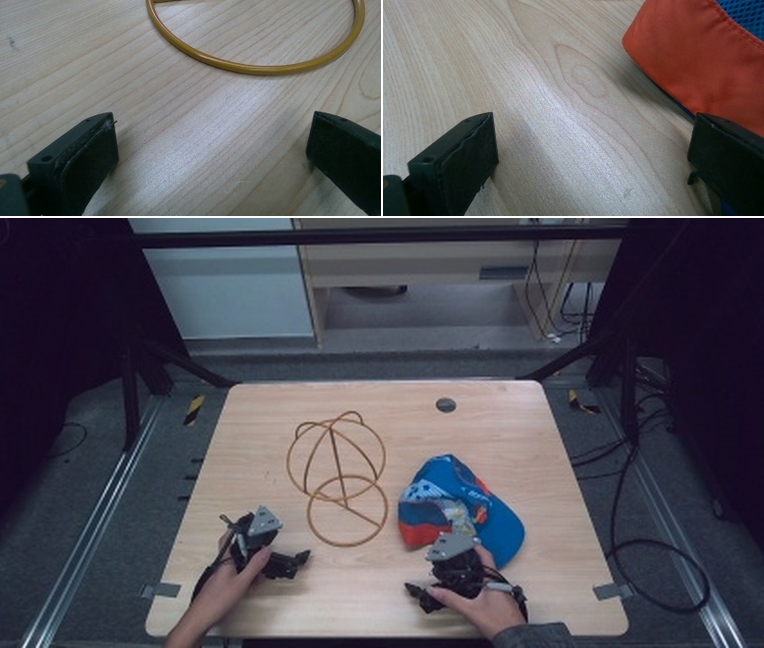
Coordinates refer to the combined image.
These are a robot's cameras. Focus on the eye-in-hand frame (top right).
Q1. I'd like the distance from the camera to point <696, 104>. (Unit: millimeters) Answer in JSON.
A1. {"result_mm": 99}

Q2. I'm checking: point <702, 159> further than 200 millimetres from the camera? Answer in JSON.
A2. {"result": false}

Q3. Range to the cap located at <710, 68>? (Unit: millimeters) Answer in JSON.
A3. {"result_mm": 92}

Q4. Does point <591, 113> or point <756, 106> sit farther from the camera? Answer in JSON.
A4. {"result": "point <591, 113>"}

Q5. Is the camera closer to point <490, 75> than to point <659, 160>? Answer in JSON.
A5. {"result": false}

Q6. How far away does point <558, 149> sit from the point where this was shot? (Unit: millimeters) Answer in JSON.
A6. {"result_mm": 99}

